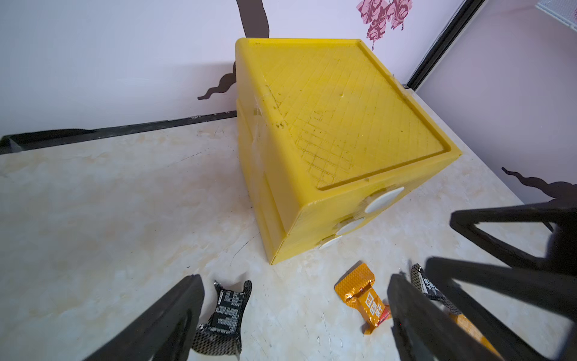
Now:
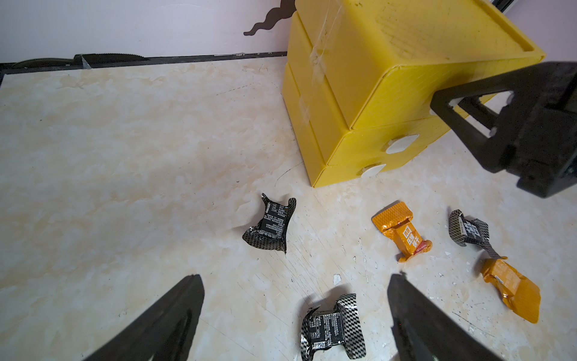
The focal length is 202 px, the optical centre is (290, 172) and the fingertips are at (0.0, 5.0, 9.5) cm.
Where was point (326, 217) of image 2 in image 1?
[287, 293]
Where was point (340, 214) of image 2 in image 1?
[301, 287]
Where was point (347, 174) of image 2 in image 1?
[304, 247]
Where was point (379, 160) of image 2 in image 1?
[334, 234]
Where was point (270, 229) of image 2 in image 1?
[223, 324]
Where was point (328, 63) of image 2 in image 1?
[264, 163]
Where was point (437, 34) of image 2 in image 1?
[361, 143]
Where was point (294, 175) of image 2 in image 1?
[251, 249]
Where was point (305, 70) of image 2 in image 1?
[251, 153]
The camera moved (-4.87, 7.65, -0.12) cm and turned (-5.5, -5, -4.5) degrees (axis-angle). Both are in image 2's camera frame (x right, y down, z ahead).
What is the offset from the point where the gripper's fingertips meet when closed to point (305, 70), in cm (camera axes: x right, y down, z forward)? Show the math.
Same point in image 1: (251, 153)
Lens distortion: small, but non-square pixels can throw off triangulation
Depth ~ 27.2 cm
Right of the camera ~ 2.0 cm
Down from the camera ~ -12.9 cm
Offset = (right, down, depth) - fingertips = (2.0, -12.9, 27.2) - (0.0, 5.0, 9.5) = (2.0, -17.9, 17.7) cm
Would the fingertips close on that exact spot? no
